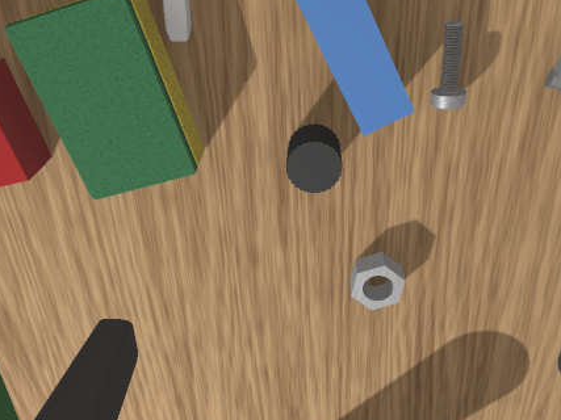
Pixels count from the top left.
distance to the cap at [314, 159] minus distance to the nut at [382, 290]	-66 millimetres
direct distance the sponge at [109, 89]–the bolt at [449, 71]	180 millimetres
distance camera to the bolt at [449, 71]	312 millimetres
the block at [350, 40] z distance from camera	282 millimetres
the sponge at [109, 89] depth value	306 millimetres
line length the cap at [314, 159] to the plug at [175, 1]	109 millimetres
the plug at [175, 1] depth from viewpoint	303 millimetres
